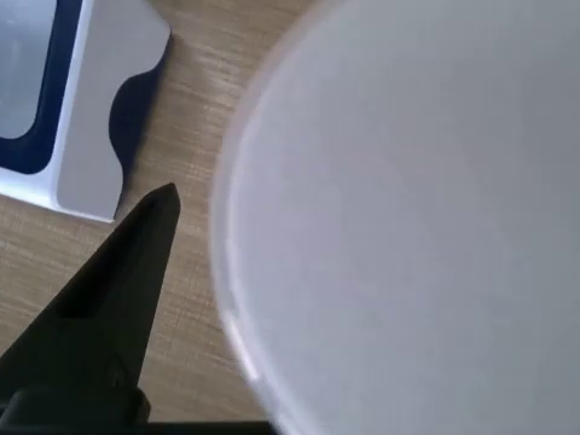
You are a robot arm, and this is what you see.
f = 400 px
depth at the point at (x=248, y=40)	20.8 cm
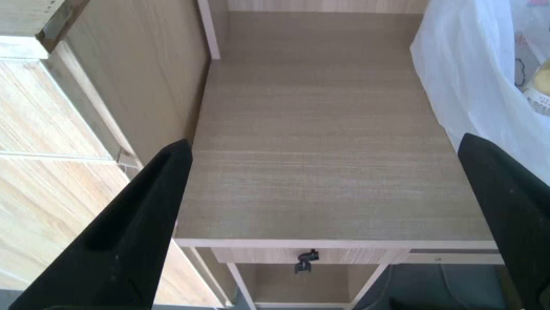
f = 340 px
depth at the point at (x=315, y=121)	53.2 cm
